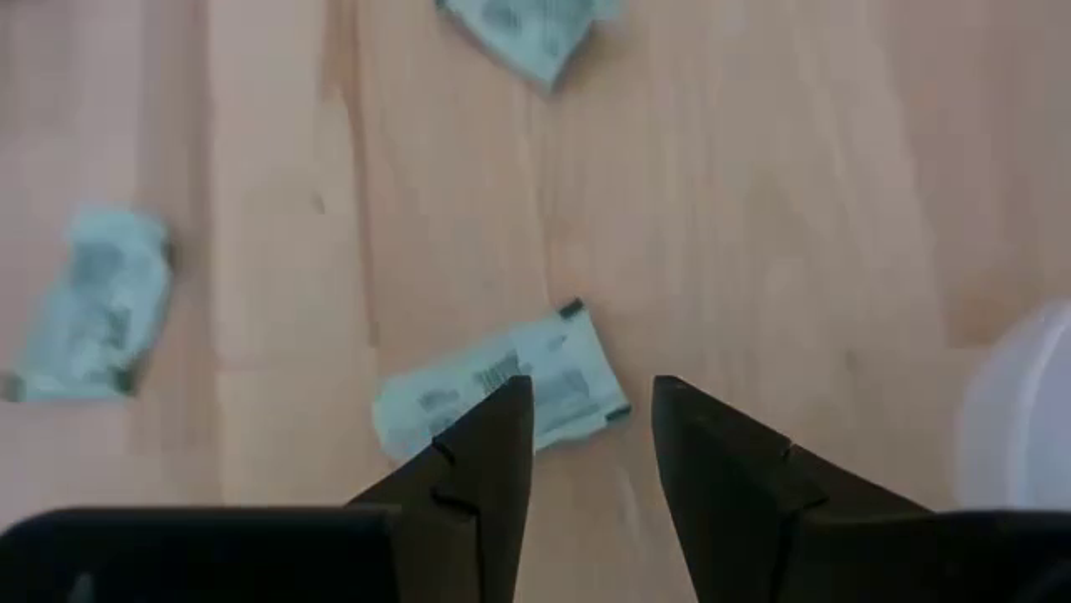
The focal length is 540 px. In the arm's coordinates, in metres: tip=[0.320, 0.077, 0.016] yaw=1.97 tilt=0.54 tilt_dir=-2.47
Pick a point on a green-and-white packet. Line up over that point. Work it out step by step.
Green-and-white packet: at (548, 350)
Spot straight below the gripper: (596, 398)
Offset right in the image ~ -0.012 m
Offset up in the image ~ 0.013 m
Image right, in the arm's axes = (cos(yaw), sin(yaw)) = (cos(1.97), sin(1.97)) = (-0.389, 0.921)
Image up, in the arm's axes = (-sin(yaw), cos(yaw)) = (-0.921, -0.389)
Move = offset right * image right + offset up * image up = -0.012 * (-0.389, 0.921) + 0.013 * (-0.921, -0.389) = (-0.007, -0.016) m
New position = tip + move = (0.320, 0.077) + (-0.007, -0.016) = (0.313, 0.061) m
Distance to move = sqrt((-0.007)**2 + (-0.016)**2) = 0.017 m
Lined up already (within 0.02 m)? 0.017 < 0.02, so yes
